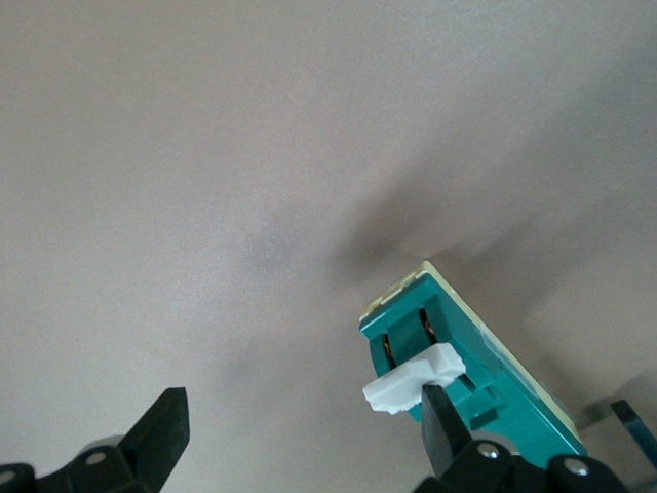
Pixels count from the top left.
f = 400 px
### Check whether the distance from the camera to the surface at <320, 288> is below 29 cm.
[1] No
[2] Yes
[2]

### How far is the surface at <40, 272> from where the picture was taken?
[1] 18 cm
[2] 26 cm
[2]

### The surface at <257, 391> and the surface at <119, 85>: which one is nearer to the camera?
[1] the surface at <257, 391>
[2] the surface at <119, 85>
[2]

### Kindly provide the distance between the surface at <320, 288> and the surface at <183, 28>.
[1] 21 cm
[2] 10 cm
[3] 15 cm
[3]

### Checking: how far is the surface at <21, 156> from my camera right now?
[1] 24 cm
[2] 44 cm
[1]

